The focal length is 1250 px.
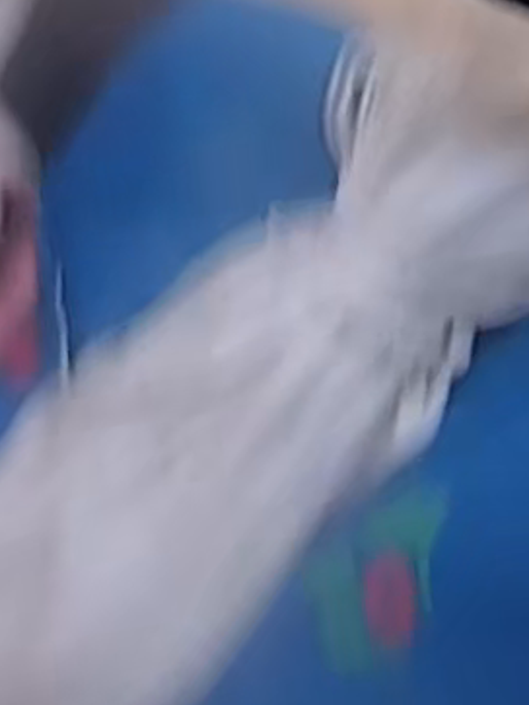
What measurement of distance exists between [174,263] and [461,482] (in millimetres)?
194

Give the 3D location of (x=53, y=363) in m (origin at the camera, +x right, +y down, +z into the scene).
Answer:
(-0.092, 0.005, 0.545)

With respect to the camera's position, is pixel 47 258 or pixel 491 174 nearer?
pixel 491 174

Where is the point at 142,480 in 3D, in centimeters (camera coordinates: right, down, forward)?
(-4.7, 4.9, 48.2)

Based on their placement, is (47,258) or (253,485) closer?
(253,485)

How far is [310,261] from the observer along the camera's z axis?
474 mm

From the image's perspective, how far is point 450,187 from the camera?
1.500 ft

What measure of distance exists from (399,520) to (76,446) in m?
0.164

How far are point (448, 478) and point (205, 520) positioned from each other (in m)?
0.115

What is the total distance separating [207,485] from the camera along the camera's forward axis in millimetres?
472

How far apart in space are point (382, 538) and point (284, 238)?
0.146m

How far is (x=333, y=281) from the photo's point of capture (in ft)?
1.526

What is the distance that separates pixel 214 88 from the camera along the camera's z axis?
1.768ft

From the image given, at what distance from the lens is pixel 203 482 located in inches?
18.62

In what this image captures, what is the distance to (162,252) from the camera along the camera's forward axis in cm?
53.5

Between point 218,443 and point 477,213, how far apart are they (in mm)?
128

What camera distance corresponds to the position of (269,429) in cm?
46.8

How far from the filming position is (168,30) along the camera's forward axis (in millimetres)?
546

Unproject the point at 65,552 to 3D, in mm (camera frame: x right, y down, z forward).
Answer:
(-78, 78, 488)
